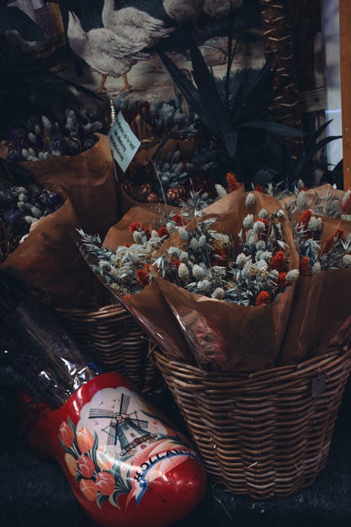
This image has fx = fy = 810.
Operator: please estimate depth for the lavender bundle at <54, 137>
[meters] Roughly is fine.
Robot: 1.81
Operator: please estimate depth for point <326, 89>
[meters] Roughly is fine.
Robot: 2.06
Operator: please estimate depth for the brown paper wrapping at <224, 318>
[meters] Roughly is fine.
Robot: 1.39
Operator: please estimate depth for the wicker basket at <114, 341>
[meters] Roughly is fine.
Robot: 1.82
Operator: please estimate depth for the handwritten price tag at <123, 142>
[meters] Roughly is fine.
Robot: 1.78
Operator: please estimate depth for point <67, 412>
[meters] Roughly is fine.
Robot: 1.64
